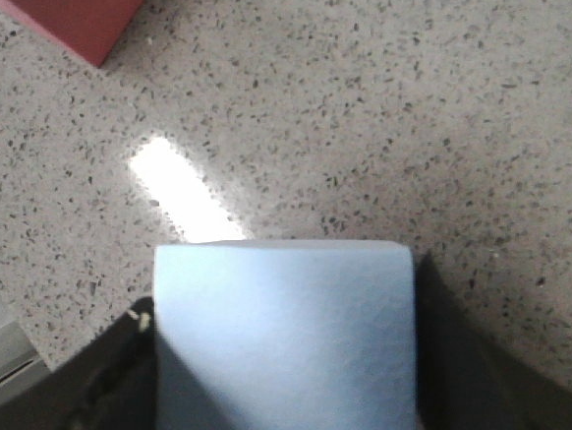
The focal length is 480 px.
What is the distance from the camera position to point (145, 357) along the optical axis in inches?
3.73

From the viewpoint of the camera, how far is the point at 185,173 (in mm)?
174

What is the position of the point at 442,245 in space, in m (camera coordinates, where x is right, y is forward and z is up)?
(0.052, 0.165, -0.010)

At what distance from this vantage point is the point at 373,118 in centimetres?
17.0

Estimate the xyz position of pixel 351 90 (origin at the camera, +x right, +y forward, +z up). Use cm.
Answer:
(2.3, 17.1, 4.4)

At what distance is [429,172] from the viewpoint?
0.167m

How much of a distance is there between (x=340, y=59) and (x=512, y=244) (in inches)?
3.38

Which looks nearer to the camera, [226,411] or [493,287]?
[226,411]

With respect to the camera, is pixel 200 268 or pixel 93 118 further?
pixel 93 118

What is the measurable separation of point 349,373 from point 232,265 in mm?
31

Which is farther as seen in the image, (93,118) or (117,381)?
(93,118)

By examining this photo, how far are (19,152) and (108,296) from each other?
0.065 metres

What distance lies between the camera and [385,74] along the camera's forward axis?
171 millimetres

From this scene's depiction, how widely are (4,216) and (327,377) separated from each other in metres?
0.143

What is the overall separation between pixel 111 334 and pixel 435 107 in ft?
0.420

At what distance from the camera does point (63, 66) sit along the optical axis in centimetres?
18.1

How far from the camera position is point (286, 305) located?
0.094 meters

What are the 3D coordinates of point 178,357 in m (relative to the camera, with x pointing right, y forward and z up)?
(-0.021, 0.096, -0.028)

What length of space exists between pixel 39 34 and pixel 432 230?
0.163 metres

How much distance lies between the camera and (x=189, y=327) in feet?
0.314

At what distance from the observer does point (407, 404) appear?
9.6cm
